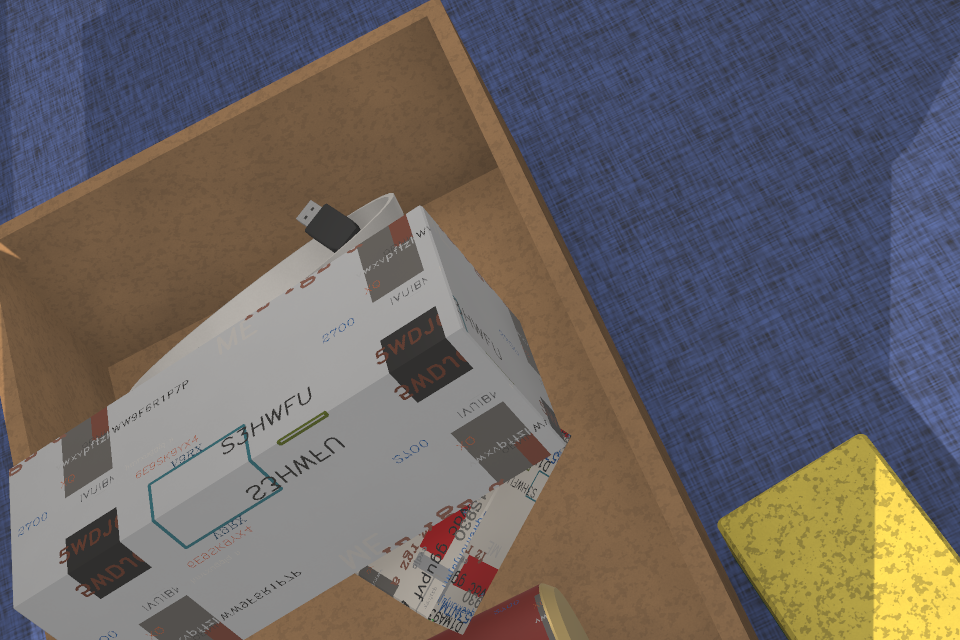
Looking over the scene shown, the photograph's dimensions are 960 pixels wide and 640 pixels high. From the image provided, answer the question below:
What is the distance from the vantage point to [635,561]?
2.634 feet

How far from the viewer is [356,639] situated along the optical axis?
0.831m

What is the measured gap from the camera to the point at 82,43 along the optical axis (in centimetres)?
114.1

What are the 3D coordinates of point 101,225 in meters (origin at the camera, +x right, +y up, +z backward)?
(-0.189, 0.047, -0.901)

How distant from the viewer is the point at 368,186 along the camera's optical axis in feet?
3.081

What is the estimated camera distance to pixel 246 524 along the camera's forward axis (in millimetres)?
690

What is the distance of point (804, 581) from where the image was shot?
738mm

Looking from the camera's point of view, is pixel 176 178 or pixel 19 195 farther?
pixel 19 195

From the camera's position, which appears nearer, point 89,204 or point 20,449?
point 20,449

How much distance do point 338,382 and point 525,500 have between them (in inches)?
4.22

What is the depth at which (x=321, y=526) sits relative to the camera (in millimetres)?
700

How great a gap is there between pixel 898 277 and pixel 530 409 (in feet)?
0.786

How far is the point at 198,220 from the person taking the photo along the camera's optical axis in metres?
0.919

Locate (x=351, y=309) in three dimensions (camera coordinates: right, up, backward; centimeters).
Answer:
(-4.9, 0.4, -69.2)

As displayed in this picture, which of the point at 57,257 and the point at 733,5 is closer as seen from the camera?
the point at 57,257

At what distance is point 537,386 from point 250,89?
416 mm

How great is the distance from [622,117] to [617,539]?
248mm
